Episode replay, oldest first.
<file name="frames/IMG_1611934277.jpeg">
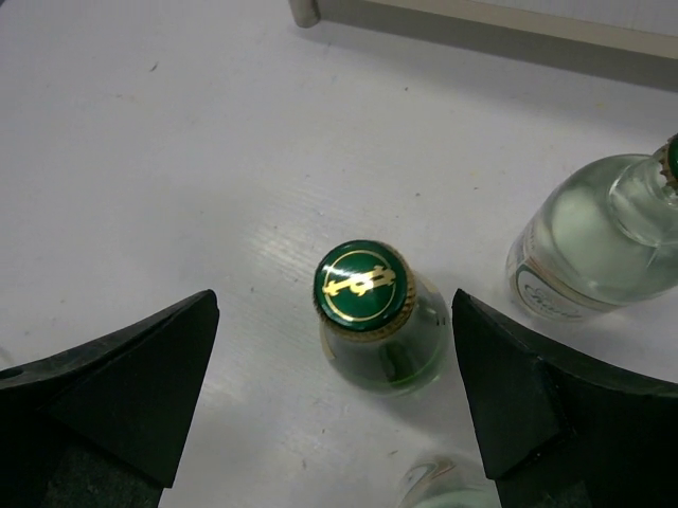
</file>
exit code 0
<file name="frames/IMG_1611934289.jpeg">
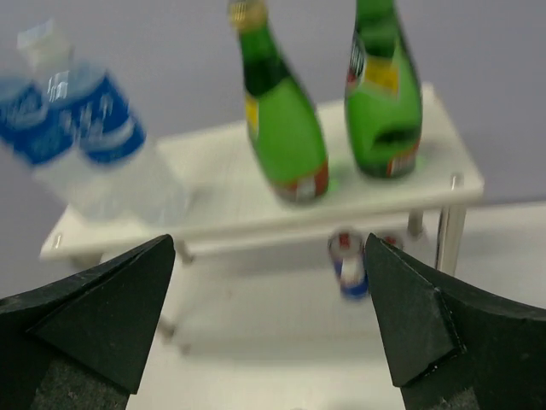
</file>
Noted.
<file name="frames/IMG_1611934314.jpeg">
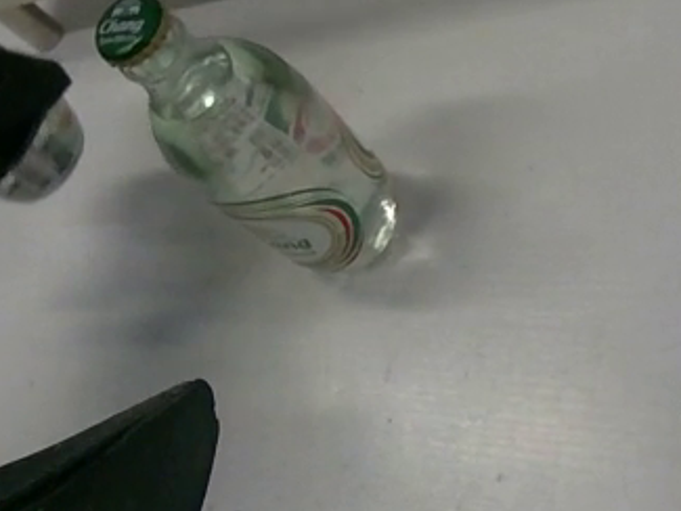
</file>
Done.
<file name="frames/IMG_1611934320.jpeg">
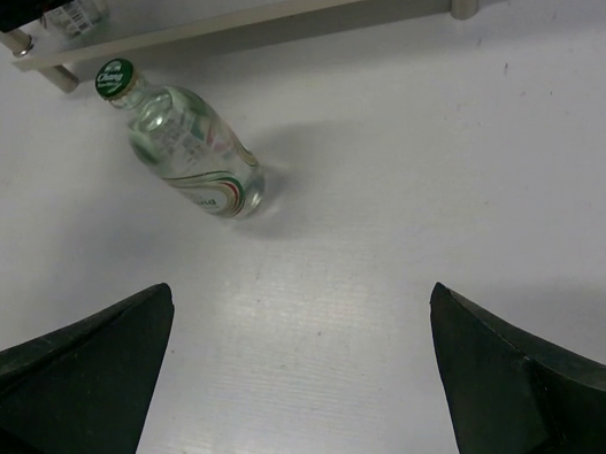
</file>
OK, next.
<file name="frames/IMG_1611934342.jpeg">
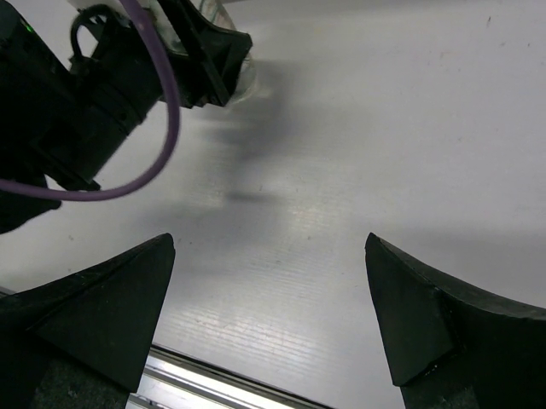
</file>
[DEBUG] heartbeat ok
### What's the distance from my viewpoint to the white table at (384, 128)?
Its depth is about 12.7 in.

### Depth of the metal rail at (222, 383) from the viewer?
Looks like 12.4 in.

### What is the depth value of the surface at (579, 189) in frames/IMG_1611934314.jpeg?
I'd estimate 14.8 in.

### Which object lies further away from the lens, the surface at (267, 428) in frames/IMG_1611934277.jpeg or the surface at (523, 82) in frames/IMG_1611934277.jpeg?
The surface at (523, 82) in frames/IMG_1611934277.jpeg.

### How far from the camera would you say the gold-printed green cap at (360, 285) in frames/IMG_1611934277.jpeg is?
4.2 in.

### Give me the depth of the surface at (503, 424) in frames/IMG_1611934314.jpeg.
Maybe 13.8 in.

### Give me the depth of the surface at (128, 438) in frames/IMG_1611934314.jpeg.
4.7 in, roughly.

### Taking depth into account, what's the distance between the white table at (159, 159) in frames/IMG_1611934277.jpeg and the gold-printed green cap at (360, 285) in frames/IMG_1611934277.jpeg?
My estimate is 12.3 in.

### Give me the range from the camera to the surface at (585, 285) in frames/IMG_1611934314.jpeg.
Approximately 14.1 in.

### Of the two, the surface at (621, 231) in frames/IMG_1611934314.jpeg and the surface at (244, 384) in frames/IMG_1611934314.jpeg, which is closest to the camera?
Going with the surface at (621, 231) in frames/IMG_1611934314.jpeg.

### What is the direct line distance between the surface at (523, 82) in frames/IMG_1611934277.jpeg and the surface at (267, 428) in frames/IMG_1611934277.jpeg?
I get 12.6 in.

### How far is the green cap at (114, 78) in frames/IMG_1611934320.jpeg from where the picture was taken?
Its depth is about 10.7 in.

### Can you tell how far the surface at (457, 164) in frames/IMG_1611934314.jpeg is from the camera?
Close to 16.3 in.

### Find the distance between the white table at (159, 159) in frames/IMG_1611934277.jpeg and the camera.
The white table at (159, 159) in frames/IMG_1611934277.jpeg sits about 14.0 in away.

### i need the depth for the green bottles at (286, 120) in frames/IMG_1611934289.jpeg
Looks like 10.7 in.

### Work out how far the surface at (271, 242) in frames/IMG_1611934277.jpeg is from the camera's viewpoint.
Depth: 12.5 in.

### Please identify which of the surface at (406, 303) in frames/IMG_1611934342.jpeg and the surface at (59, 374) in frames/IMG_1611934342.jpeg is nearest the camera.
Should be the surface at (59, 374) in frames/IMG_1611934342.jpeg.

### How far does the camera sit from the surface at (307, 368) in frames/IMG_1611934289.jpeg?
22.6 in, roughly.

